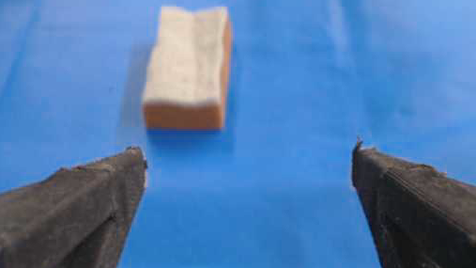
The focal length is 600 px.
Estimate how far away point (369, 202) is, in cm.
15.0
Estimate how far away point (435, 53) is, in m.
0.493
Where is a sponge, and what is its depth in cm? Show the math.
Pixel: (186, 90)
Endpoints: (148, 64), (228, 71)
Size in pixels = √((228 − 148)² + (71 − 64)²) = 80 px
Real size ≈ 6.1 cm
Depth = focal length × real size ÷ size in pixels = 600 × 6.1 ÷ 80 = 45.8 cm
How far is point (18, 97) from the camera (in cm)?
45.4
